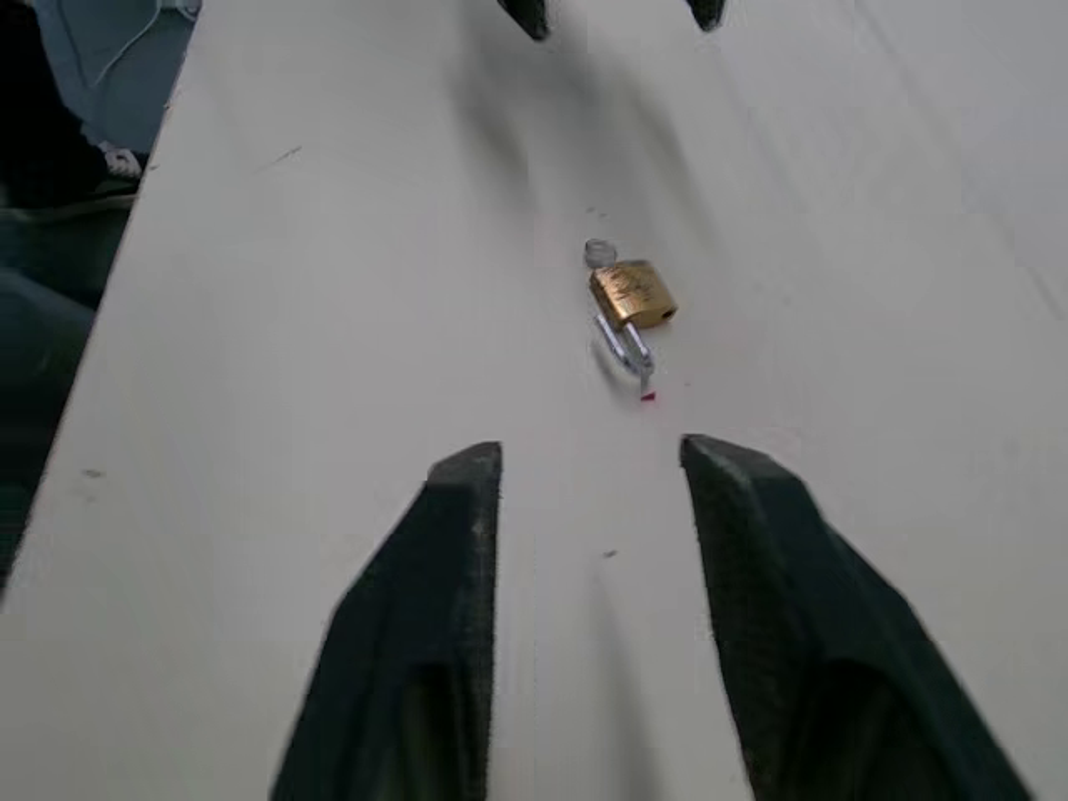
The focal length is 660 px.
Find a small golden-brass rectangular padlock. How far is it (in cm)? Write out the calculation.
Pixel: (628, 291)
Endpoints: (616, 262), (648, 328)
Size in the image = √((648 − 616)² + (328 − 262)²) = 73 px
Real size ≈ 2.5 cm
Distance = focal length × real size / size in the image = 660 × 2.5 / 73 = 22.6 cm
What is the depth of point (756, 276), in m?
0.246
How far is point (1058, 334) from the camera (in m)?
0.258
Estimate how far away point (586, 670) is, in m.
0.154
